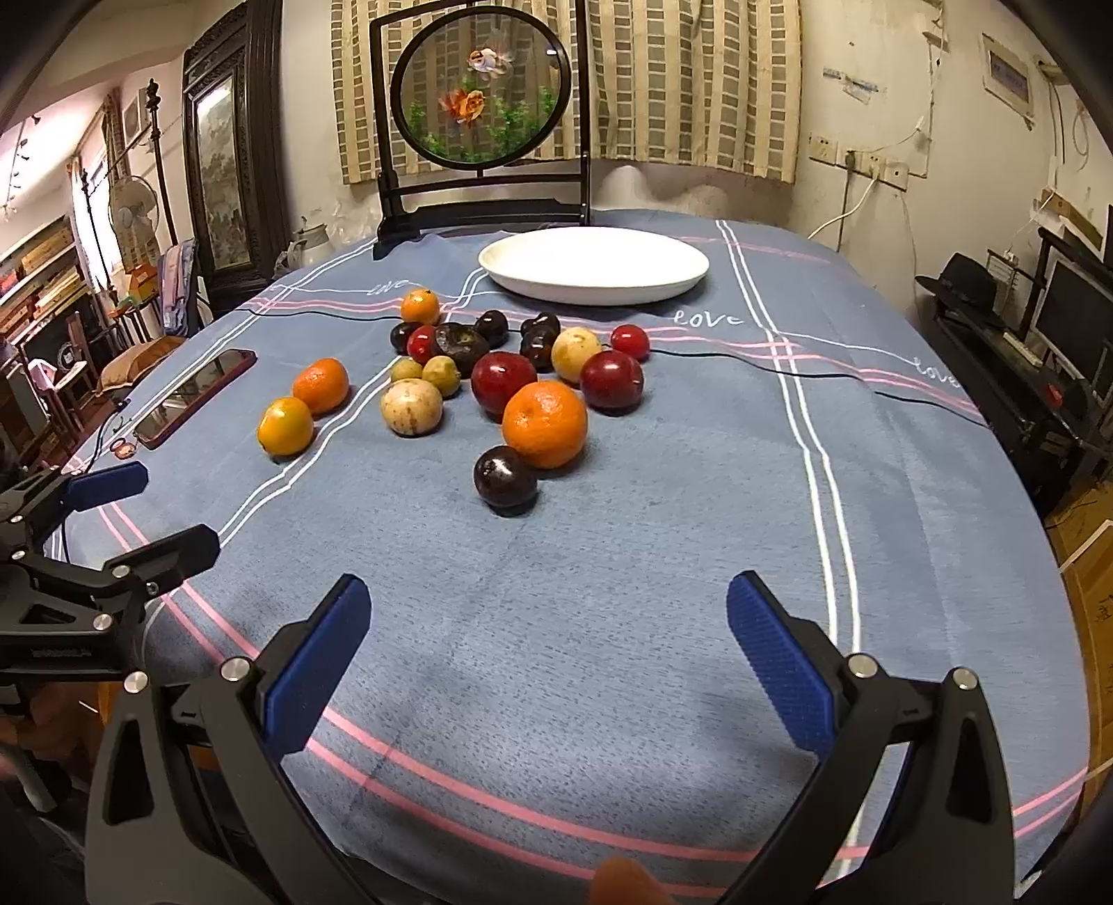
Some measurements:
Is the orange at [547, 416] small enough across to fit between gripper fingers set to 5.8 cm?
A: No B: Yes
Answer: B
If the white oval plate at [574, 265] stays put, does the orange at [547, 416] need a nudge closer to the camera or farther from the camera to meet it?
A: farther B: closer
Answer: A
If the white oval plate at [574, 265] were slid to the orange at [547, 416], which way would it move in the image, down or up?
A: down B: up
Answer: A
